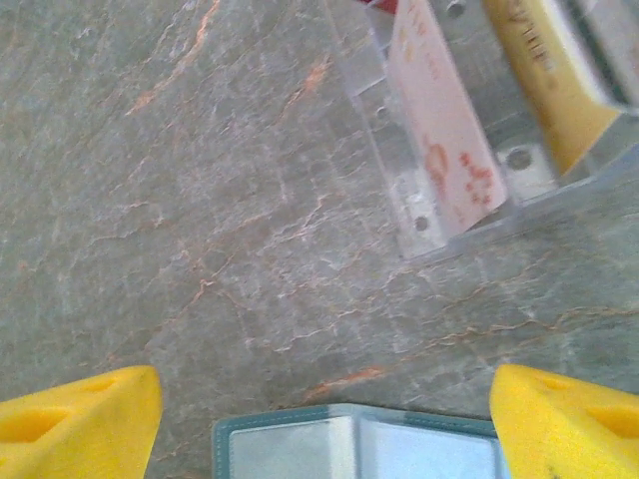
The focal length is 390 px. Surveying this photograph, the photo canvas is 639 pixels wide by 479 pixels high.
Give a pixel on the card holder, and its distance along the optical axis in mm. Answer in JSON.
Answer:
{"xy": [354, 447], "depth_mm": 201}

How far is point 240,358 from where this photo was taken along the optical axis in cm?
24.6

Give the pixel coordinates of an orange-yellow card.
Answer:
(544, 75)

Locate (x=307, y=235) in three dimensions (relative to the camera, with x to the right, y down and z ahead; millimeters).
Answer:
(-9, -1, 225)

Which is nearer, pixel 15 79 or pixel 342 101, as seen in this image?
pixel 342 101

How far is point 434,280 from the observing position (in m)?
0.186

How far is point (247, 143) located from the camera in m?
0.252

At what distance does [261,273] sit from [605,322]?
0.570ft

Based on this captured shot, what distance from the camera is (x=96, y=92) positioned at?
350 mm

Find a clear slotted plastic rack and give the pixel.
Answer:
(429,215)

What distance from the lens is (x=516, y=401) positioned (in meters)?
0.082

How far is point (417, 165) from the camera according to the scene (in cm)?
19.3

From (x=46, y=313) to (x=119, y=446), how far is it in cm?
37.9

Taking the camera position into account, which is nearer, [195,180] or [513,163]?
[513,163]

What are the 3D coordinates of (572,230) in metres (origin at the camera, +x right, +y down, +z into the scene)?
(0.102, -0.003, 0.158)

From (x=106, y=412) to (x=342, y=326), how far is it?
0.484ft

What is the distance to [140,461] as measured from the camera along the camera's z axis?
0.280ft

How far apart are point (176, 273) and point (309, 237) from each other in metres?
0.116

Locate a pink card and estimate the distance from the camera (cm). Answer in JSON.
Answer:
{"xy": [439, 130], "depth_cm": 14.0}

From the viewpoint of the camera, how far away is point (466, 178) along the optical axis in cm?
12.8

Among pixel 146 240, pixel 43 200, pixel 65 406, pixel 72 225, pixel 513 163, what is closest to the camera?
pixel 65 406
